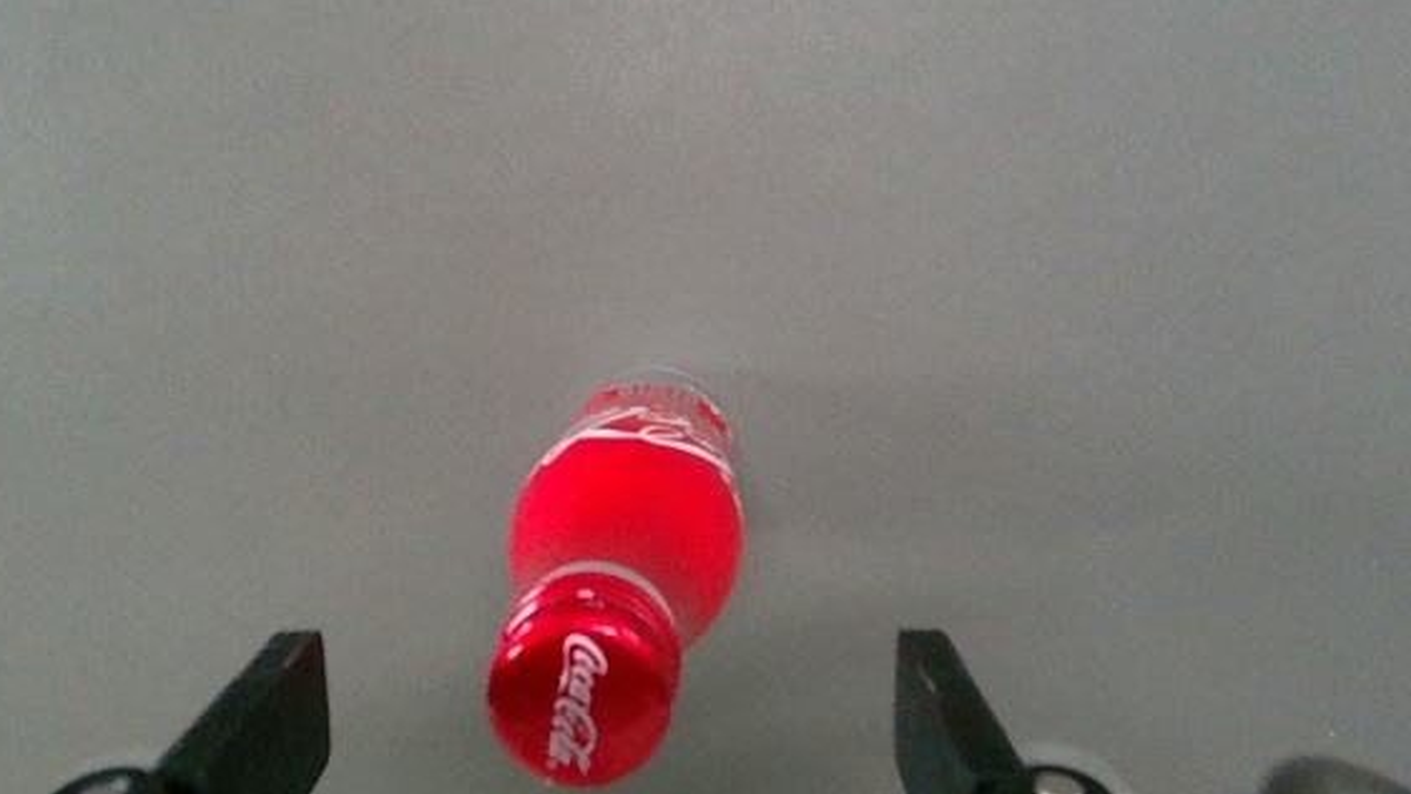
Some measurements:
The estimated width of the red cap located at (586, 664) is 1.0 inches.
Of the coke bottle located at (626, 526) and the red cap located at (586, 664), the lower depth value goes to the red cap.
